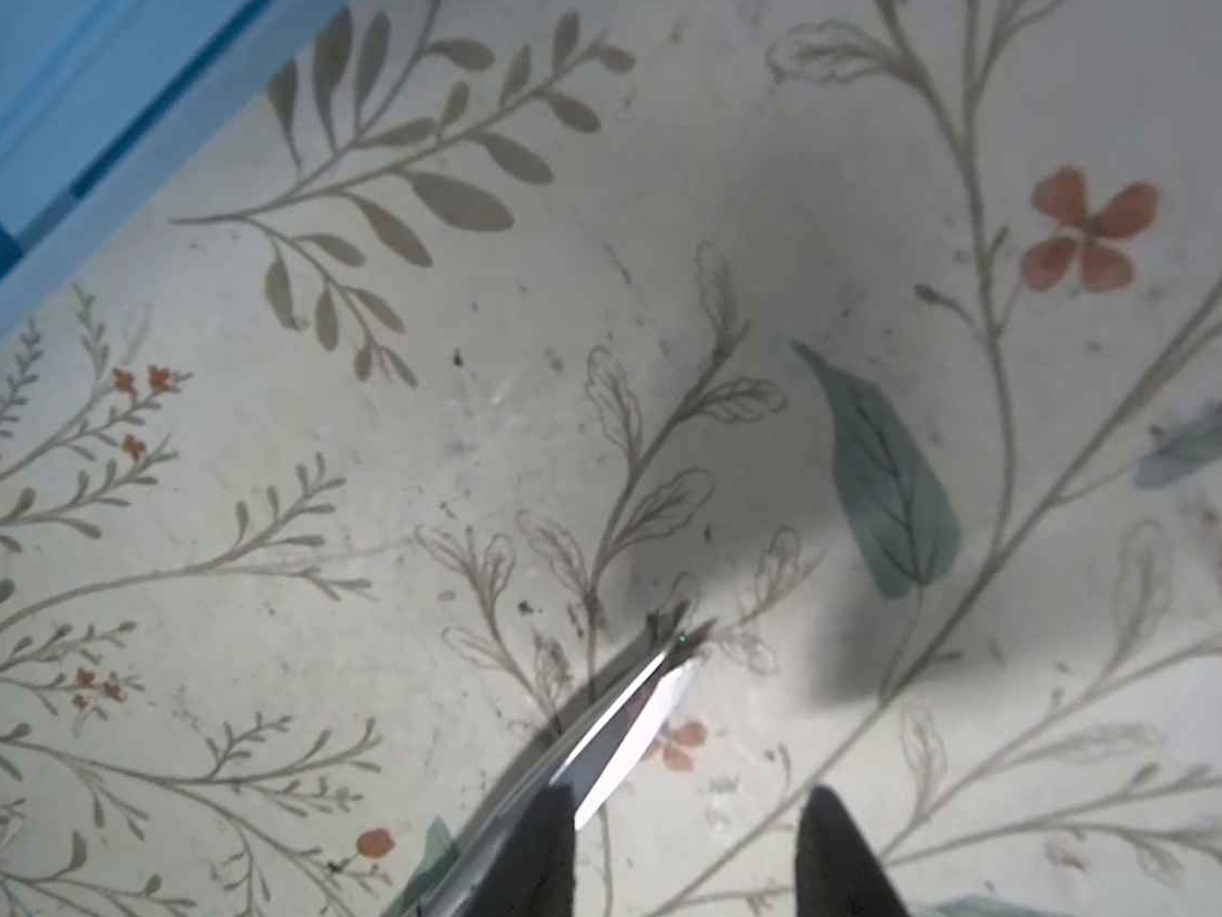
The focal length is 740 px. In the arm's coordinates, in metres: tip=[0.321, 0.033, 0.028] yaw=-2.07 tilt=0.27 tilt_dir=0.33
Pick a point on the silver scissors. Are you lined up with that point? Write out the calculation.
Silver scissors: at (640, 705)
Going straight down, the gripper lands at: (702, 726)
Gap right in the image ≈ -0.009 m
Gap up in the image ≈ 0.003 m
Image right, in the arm's axes = (cos(yaw), sin(yaw)) = (cos(-2.07), sin(-2.07)) = (-0.479, -0.878)
Image up, in the arm's axes = (-sin(yaw), cos(yaw)) = (0.878, -0.479)
Move = gap right × image right + gap up × image up = -0.009 × (-0.479, -0.878) + 0.003 × (0.878, -0.479) = (0.007, 0.006) m
Target = tip + move = (0.321, 0.033) + (0.007, 0.006) = (0.328, 0.039) m
Distance to move = √(0.007² + 0.006²) = 0.009 m
Lined up (within 0.02 m)? 0.009 < 0.02, so yes
